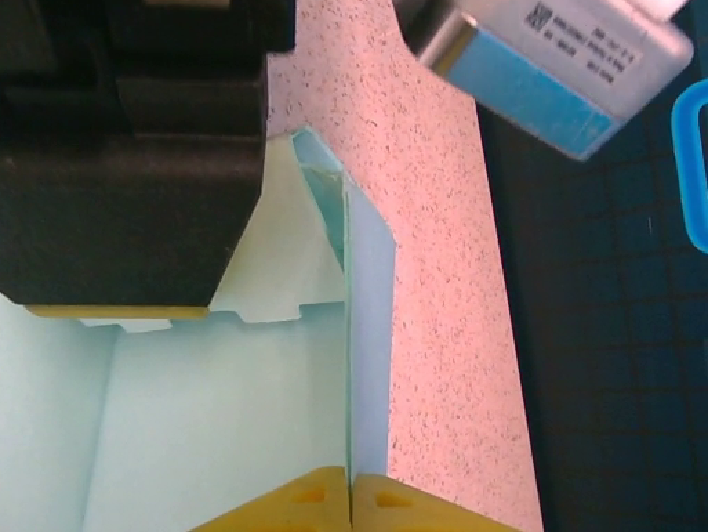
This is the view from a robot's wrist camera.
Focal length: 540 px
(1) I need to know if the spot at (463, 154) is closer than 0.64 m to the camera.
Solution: Yes
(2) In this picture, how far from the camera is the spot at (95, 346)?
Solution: The scene depth at the spot at (95, 346) is 0.169 m.
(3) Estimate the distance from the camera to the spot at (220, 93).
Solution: The z-distance from the camera to the spot at (220, 93) is 0.070 m.
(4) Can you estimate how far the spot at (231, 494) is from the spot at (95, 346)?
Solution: The spot at (231, 494) lies at a distance from the spot at (95, 346) of about 0.066 m.
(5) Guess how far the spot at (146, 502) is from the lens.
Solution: As far as I can tell, the spot at (146, 502) is 0.154 m from the camera.
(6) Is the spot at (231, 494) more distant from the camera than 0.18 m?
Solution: No
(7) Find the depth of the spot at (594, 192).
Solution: The depth of the spot at (594, 192) is 0.461 m.
